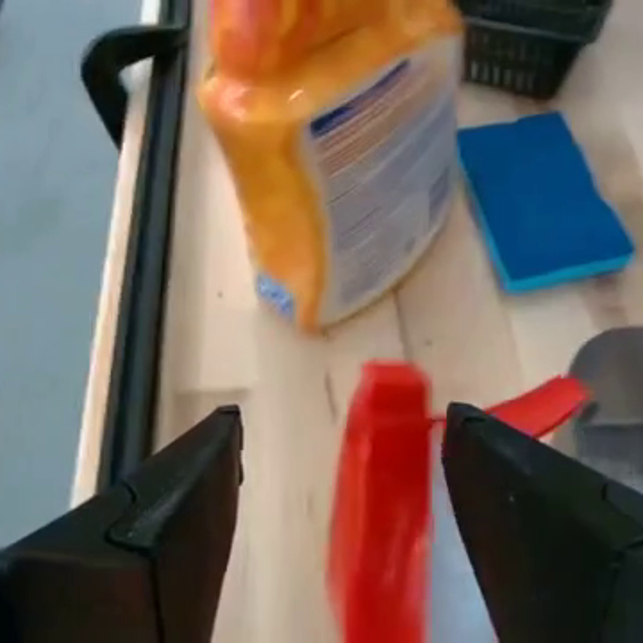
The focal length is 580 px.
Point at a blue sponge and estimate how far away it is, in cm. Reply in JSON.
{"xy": [545, 217], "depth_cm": 30.1}
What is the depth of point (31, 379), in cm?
138.0
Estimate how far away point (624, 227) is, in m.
0.290
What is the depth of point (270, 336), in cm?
31.0
